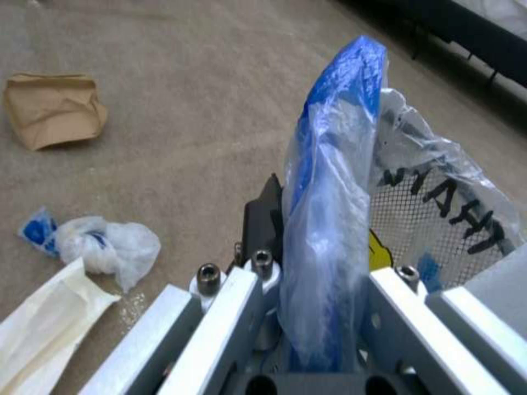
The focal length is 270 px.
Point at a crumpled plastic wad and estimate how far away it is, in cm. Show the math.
Location: (107, 247)
Edges: (36, 212), (151, 267)
Span in pixels = sqrt((151 - 36)**2 + (267 - 212)**2) = 127 px
Actual span ~ 18.3 cm
Depth = focal length * actual span / span in pixels = 270 * 18.3 / 127 = 38.9 cm
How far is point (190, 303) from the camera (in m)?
0.084
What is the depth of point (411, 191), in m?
0.188
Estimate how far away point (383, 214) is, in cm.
20.2
